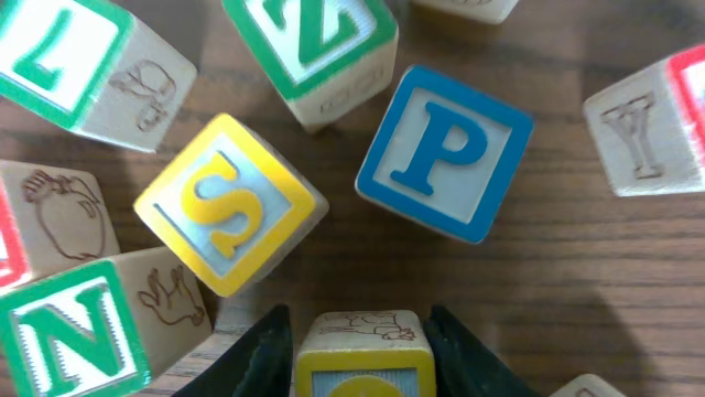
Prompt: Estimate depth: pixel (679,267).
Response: 102 millimetres

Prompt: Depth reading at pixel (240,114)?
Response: 108 millimetres

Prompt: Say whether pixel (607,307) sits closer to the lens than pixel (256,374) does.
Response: No

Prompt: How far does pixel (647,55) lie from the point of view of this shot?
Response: 105 millimetres

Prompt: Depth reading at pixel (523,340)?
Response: 103 millimetres

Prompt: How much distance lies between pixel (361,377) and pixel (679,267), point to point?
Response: 99 millimetres

